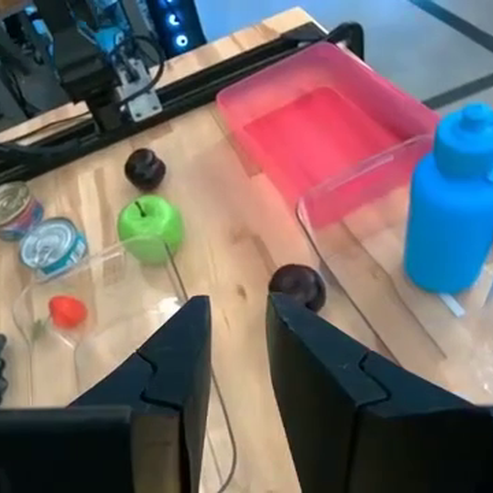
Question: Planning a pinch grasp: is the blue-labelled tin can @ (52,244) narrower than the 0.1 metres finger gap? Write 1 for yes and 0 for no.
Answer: 1

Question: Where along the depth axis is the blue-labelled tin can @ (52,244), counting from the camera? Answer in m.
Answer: 0.586

